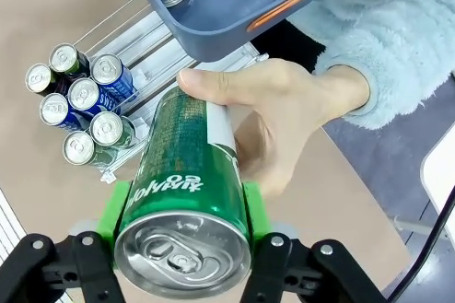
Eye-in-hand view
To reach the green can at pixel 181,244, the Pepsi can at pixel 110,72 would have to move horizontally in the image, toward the right.
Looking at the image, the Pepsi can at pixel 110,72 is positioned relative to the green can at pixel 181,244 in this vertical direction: up.
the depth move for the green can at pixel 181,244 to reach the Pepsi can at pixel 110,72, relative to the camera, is farther
